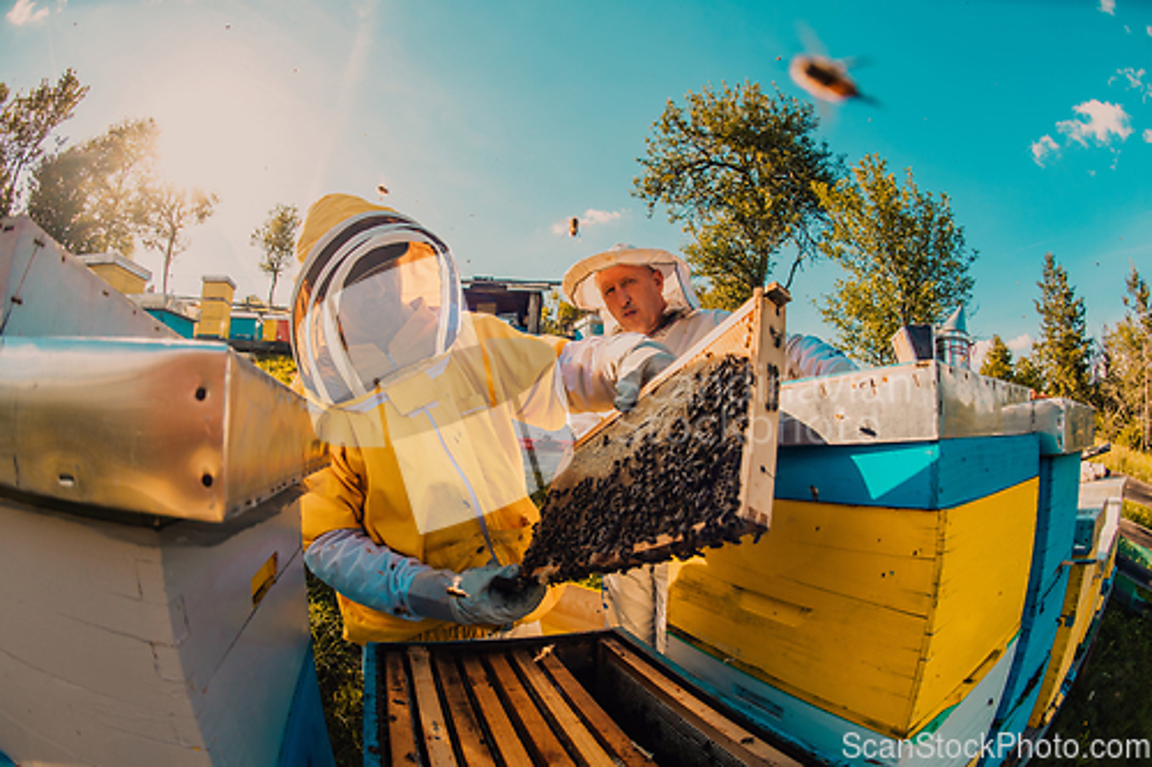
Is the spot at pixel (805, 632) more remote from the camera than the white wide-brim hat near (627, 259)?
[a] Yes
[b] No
[b]
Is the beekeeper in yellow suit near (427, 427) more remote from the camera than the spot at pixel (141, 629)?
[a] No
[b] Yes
[b]
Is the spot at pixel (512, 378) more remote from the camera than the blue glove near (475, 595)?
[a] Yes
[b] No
[a]
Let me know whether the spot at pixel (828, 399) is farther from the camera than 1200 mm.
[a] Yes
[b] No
[b]
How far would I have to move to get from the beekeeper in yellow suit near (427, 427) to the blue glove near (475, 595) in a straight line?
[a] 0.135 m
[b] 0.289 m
[b]
